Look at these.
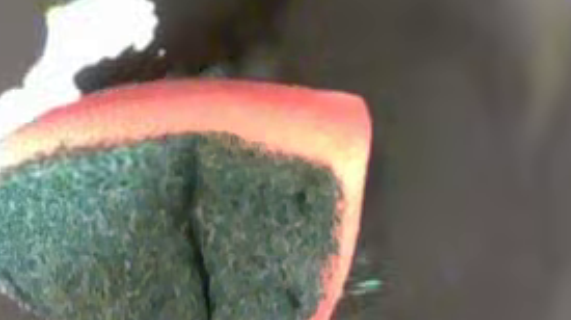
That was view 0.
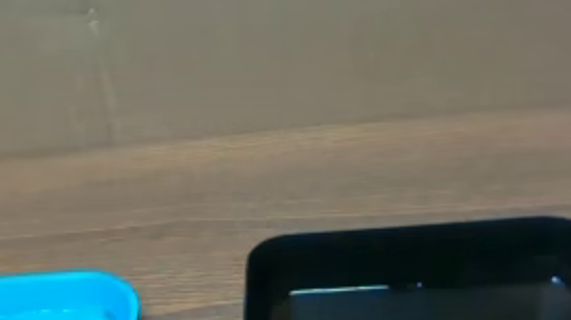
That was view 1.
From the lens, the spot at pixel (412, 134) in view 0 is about 13.2 cm away.
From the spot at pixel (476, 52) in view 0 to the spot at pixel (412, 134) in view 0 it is 1.9 cm.
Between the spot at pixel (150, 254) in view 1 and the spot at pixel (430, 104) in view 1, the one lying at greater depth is the spot at pixel (430, 104) in view 1.
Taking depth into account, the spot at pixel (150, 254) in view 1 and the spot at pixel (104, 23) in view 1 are 23.6 cm apart.
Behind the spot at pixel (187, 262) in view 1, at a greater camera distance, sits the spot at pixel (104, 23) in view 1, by 13.4 cm.
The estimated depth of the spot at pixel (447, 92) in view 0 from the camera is 13.1 cm.
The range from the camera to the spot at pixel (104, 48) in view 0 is 12.0 cm.
